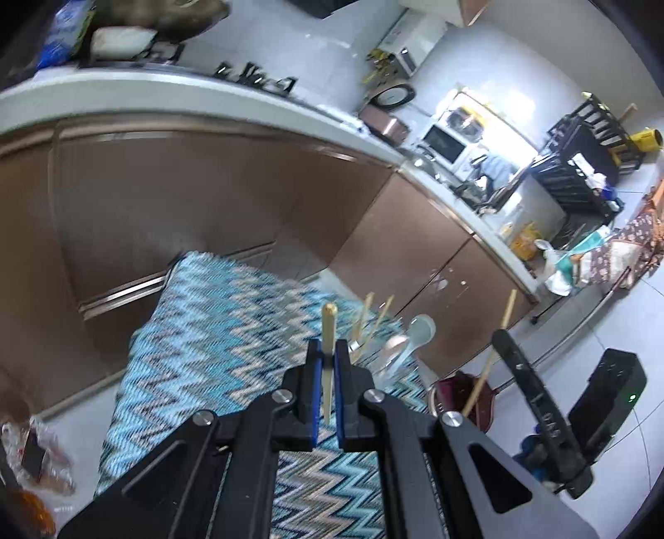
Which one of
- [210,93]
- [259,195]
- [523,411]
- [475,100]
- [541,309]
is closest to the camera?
[210,93]

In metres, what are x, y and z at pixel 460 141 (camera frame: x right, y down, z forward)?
(0.816, -0.859, 1.262)

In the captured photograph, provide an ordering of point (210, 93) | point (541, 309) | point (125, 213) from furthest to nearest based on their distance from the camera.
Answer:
point (541, 309)
point (125, 213)
point (210, 93)

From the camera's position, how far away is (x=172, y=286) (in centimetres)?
41.5

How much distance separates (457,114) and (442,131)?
166mm

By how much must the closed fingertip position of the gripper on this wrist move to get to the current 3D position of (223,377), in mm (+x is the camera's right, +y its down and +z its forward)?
(-166, 120, 225)

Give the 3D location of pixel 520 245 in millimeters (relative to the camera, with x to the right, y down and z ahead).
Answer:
(1155, -208, 1210)

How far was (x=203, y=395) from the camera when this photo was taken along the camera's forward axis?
0.317 meters

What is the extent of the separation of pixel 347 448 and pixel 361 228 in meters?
1.226

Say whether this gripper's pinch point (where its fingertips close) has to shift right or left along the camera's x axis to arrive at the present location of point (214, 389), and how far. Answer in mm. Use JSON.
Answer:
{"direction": "left", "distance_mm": 172}

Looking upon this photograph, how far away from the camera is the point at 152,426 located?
0.786 feet

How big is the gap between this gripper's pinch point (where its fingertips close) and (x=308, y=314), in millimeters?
419

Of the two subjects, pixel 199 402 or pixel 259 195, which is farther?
pixel 259 195

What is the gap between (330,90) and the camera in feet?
3.585

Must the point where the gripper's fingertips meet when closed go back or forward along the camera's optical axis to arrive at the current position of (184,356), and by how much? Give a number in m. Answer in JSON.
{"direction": "forward", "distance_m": 0.211}

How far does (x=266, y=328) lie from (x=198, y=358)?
147mm

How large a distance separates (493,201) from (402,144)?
66.8 centimetres

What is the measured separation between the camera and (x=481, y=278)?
1.002 m

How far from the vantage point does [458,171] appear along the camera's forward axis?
1.320 m

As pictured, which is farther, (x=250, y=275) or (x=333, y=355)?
(x=250, y=275)

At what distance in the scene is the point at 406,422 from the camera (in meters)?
0.065

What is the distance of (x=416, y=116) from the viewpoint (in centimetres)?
136.5

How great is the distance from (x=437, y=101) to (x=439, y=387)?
167.3cm

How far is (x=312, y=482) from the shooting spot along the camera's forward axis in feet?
0.967

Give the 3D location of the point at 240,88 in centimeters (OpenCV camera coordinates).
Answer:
(-13.4, -29.2, 29.1)

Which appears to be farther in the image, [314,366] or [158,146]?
[158,146]

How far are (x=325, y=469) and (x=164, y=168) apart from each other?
0.523 metres
